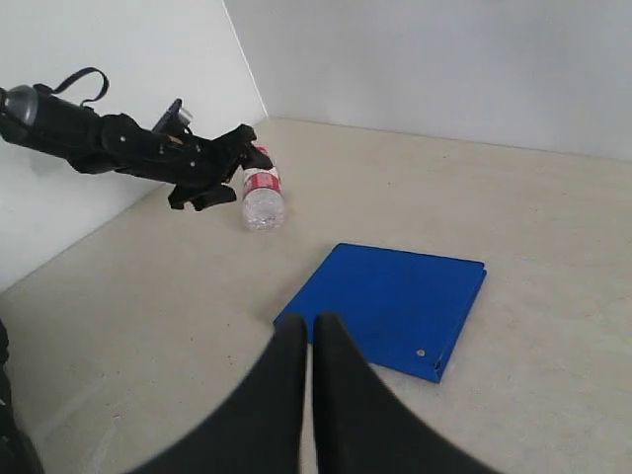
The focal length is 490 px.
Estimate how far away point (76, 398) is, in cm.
58.0
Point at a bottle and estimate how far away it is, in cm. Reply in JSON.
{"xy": [264, 204], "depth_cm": 71.0}
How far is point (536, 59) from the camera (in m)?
0.61
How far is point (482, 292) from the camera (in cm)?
51.4
